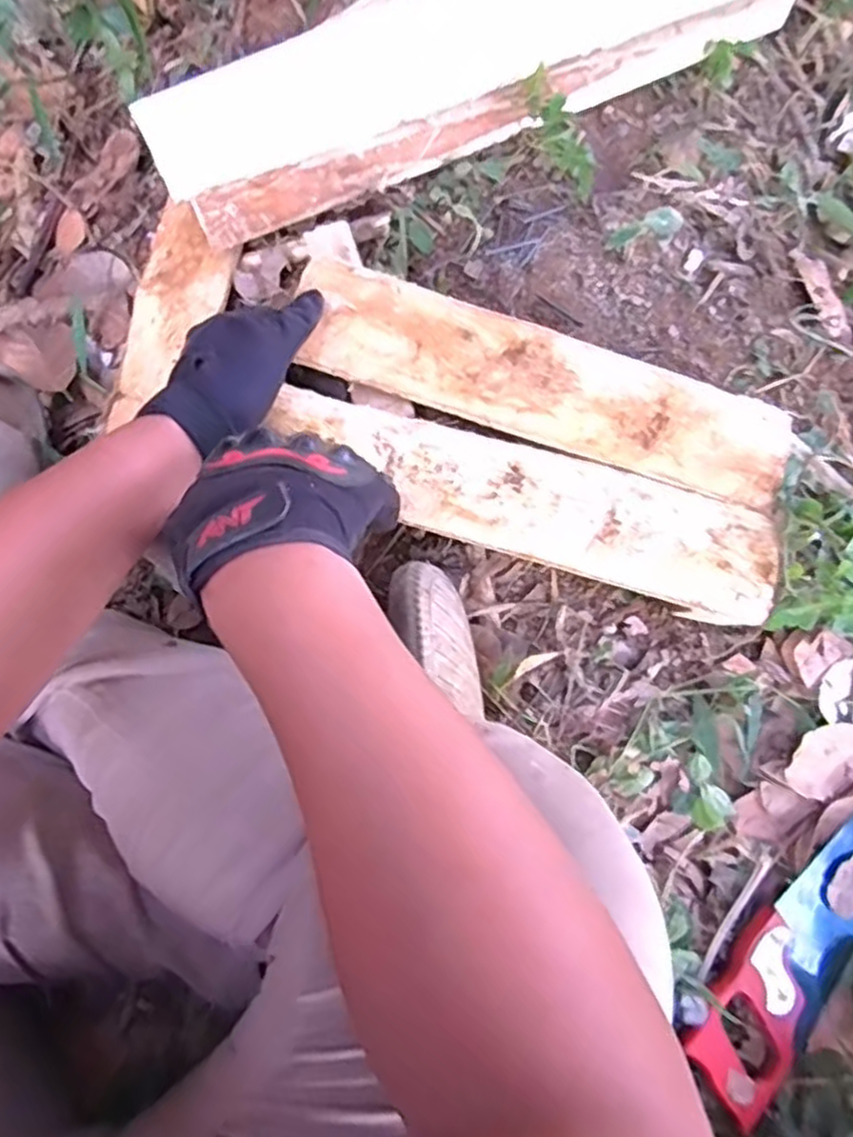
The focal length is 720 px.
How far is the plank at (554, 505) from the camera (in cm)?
52.5
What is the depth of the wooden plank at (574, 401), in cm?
54.7
